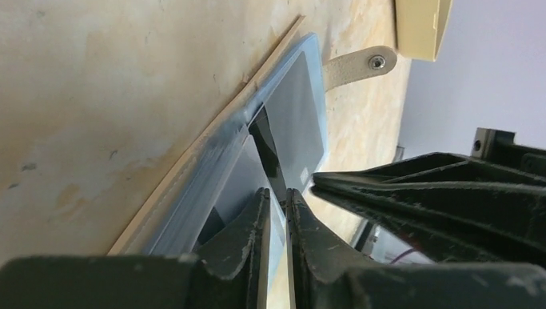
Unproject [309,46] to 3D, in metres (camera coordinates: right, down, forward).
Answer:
(0.019, -0.055, 0.175)

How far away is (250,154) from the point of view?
14.3 cm

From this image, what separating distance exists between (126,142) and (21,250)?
0.037 m

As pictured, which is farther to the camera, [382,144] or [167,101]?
[382,144]

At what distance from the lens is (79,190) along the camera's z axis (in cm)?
9.2

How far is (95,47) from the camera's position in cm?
8.6

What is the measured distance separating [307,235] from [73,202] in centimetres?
6.3

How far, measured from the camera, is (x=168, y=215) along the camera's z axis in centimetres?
11.5

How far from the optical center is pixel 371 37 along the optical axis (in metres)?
0.303

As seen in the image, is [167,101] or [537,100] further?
[537,100]

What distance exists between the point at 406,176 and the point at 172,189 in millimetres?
114

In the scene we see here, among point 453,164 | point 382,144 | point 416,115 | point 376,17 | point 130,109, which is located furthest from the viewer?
point 416,115

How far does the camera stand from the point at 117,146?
0.327 feet

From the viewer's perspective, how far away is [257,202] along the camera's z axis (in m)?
0.135

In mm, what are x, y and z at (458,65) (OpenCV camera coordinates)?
(309, -149, 567)

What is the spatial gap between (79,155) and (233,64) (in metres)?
0.069

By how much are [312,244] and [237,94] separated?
7.7cm

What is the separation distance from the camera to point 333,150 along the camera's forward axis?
285 mm

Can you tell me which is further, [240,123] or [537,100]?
[537,100]

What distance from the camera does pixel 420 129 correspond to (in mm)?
651

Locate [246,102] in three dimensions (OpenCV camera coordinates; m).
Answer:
(-0.011, -0.021, 0.144)

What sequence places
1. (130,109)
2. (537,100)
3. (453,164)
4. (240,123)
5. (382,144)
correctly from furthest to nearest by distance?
1. (537,100)
2. (382,144)
3. (453,164)
4. (240,123)
5. (130,109)

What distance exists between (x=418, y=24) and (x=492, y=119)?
12.97 inches
